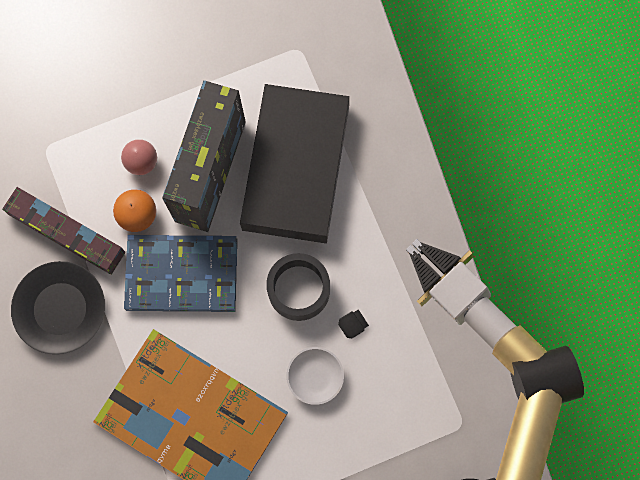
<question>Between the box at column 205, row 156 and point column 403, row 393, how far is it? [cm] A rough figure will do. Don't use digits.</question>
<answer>forty-seven centimetres</answer>
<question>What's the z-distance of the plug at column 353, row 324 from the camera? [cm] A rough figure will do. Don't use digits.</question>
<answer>one hundred eighty-seven centimetres</answer>
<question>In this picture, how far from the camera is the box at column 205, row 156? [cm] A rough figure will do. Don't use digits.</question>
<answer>one hundred seventy-eight centimetres</answer>
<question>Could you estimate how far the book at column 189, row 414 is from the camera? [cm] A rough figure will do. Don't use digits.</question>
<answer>one hundred eighty-three centimetres</answer>
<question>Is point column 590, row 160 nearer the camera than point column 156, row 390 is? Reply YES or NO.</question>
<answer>NO</answer>
